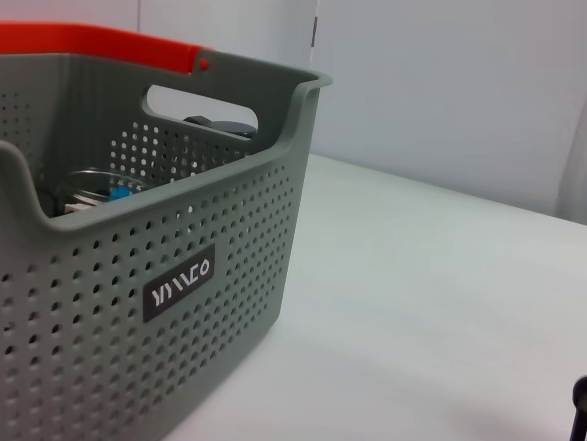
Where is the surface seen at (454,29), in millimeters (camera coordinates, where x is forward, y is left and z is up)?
(844, -222, 264)

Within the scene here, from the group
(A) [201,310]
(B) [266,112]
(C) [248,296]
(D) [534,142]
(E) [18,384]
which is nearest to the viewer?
(E) [18,384]

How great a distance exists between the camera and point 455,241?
2.258 ft

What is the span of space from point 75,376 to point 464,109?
2.397 feet

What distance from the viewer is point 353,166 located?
3.034 ft

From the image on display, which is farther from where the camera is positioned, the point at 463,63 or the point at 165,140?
the point at 463,63

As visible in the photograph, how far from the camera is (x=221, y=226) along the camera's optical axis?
0.33m

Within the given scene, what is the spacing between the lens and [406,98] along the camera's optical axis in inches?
35.30

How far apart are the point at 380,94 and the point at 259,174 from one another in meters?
0.60

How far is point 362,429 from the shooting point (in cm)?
37.7

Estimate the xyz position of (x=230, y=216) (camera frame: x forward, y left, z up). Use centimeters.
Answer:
(33.7, 3.5, 0.2)

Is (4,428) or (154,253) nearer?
(4,428)

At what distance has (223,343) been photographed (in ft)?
1.23

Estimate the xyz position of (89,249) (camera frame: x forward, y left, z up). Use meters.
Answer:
(0.246, 0.082, -0.012)

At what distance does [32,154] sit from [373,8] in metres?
0.55

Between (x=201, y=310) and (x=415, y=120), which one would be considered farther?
(x=415, y=120)

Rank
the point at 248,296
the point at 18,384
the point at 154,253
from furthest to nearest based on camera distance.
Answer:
1. the point at 248,296
2. the point at 154,253
3. the point at 18,384

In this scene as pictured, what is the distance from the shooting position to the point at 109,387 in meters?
0.28

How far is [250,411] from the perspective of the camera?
0.38 m

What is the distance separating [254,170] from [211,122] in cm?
23.4

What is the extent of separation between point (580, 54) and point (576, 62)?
0.01 meters

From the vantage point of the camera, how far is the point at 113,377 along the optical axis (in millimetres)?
284

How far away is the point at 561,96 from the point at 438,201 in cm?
21.5
